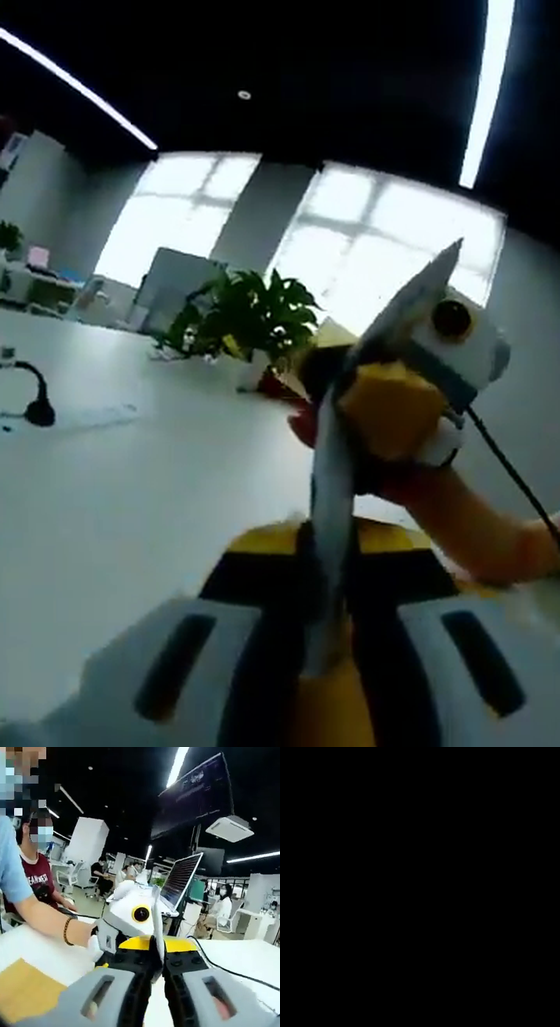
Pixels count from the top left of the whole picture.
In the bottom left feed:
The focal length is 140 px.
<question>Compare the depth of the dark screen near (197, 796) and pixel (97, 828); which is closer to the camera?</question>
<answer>dark screen near (197, 796)</answer>
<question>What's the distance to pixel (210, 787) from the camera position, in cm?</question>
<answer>39</answer>
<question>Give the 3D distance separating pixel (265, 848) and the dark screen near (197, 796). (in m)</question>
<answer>4.24</answer>
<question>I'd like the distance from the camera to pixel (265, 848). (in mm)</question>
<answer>2682</answer>
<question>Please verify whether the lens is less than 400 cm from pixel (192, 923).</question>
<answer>Yes.</answer>
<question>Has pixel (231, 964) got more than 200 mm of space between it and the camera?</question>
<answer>Yes.</answer>
